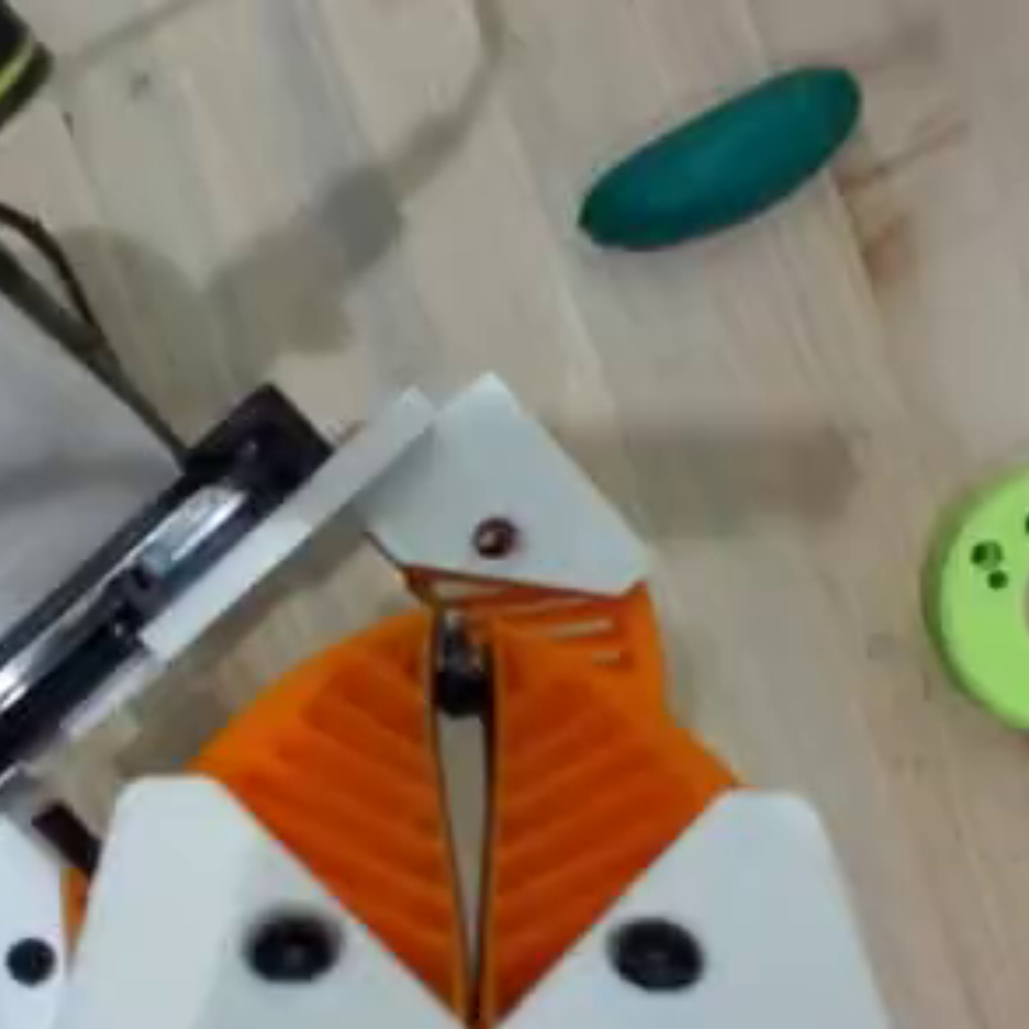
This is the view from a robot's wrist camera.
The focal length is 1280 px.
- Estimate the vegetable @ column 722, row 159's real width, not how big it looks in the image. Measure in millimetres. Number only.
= 36
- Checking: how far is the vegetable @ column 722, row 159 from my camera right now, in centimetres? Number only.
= 38.6
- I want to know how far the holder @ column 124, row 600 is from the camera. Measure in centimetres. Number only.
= 24.4
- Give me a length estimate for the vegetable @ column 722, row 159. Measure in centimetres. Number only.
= 9.1
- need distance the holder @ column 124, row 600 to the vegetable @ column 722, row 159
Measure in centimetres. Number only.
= 24.4
